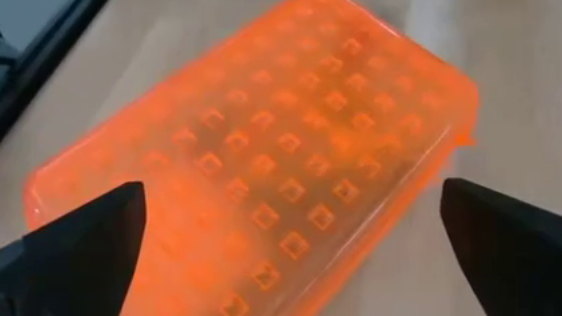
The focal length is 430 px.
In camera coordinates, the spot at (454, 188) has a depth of 10.9cm.
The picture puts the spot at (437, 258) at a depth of 24.1cm.
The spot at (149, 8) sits 33.3cm from the camera.
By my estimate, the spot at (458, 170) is 27.7cm from the camera.
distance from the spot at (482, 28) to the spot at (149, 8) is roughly 26.6cm
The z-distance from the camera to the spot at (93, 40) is 31.3cm.
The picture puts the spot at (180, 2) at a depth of 33.8cm.
